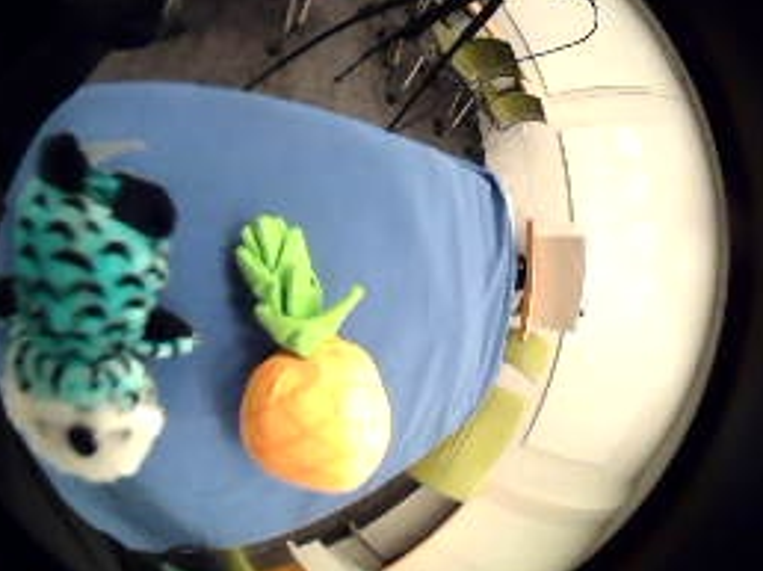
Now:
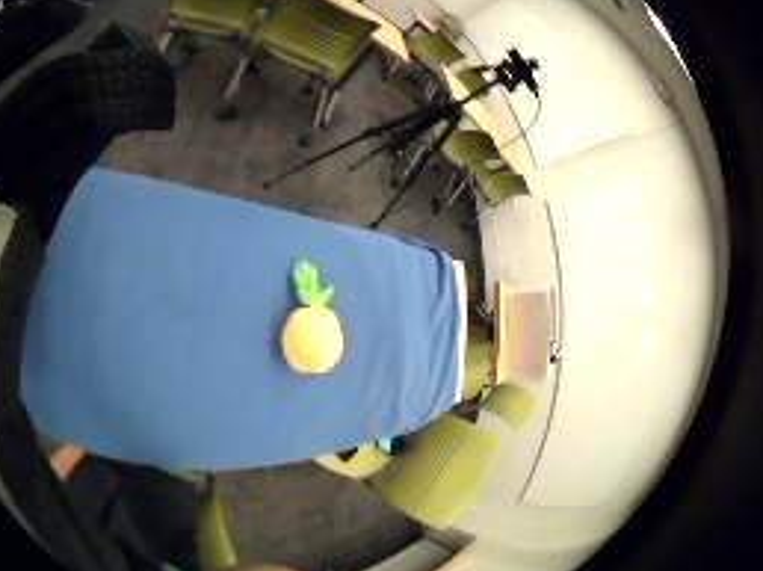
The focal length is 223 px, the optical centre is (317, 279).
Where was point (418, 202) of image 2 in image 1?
[420, 122]
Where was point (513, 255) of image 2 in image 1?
[520, 187]
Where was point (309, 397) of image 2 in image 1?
hidden
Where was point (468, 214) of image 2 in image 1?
[472, 139]
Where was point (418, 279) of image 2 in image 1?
[480, 221]
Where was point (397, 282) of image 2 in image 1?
[459, 228]
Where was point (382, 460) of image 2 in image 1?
hidden
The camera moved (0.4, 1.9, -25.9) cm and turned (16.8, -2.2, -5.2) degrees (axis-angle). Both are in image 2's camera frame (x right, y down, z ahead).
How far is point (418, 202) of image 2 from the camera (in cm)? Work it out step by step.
Same point in image 1: (420, 122)
Lens distortion: too large to triangulate
Depth ≈ 188.3 cm
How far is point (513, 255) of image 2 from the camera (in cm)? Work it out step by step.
Same point in image 1: (520, 187)
Lens distortion: too large to triangulate
Depth ≈ 214.3 cm
